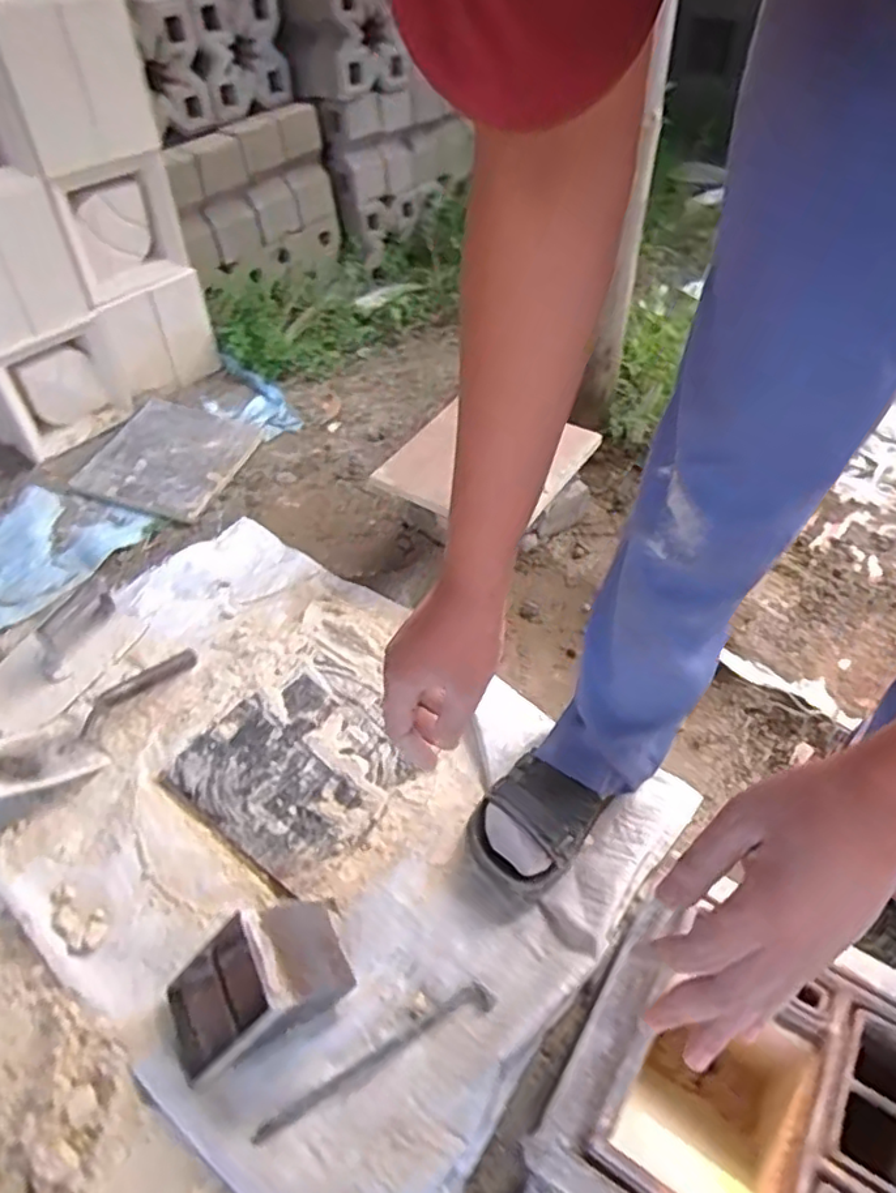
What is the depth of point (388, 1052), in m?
0.66
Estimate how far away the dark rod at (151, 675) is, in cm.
95.5
